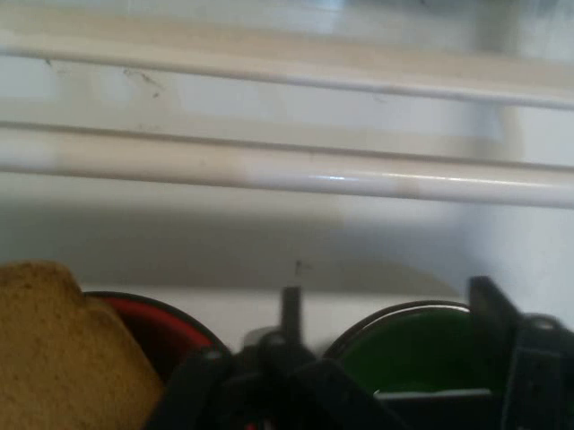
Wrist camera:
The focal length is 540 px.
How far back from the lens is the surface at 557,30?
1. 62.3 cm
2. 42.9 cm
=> 2. 42.9 cm
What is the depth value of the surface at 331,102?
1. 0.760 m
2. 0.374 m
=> 2. 0.374 m
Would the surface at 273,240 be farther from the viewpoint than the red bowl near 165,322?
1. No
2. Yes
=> 2. Yes
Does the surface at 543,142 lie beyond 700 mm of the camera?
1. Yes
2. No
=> 2. No
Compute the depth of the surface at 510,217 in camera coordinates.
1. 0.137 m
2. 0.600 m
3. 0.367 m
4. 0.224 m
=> 3. 0.367 m
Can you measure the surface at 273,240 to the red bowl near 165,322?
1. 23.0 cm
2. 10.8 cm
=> 2. 10.8 cm
